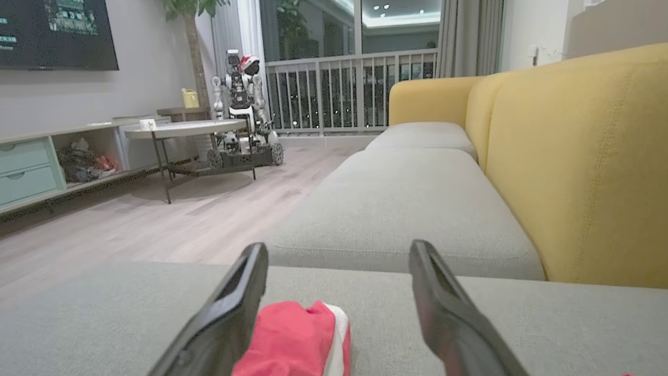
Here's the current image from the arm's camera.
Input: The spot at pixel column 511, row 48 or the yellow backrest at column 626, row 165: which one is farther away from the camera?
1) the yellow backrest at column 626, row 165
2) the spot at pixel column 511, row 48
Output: 2
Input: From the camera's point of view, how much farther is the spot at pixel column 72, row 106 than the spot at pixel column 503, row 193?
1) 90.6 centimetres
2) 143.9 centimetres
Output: 2
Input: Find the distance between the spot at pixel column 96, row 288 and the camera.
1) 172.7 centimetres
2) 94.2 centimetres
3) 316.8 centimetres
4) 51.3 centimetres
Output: 4
